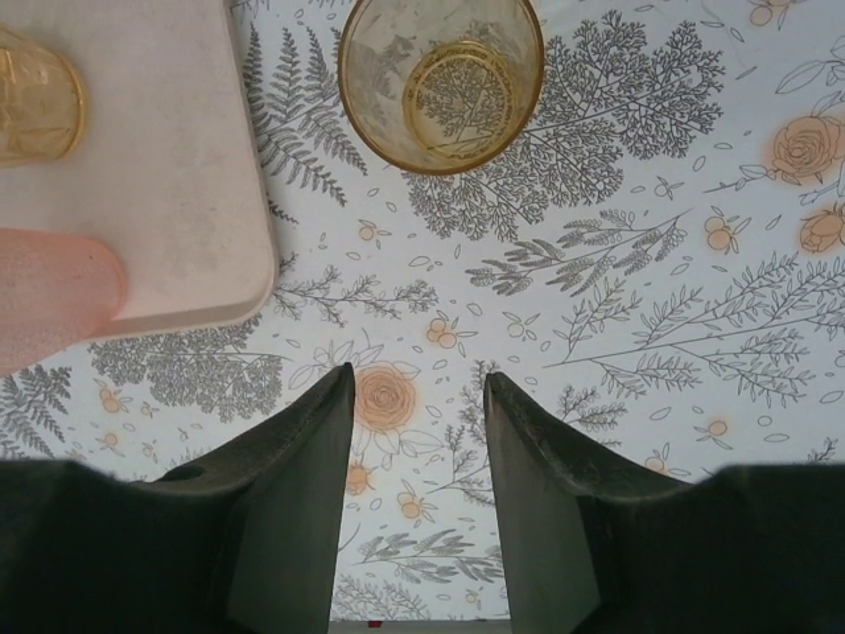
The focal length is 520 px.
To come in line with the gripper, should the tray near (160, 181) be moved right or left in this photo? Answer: right
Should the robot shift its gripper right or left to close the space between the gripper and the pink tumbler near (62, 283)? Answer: left
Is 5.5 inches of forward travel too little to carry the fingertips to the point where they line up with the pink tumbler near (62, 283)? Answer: no
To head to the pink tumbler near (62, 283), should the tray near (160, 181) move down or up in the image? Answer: down
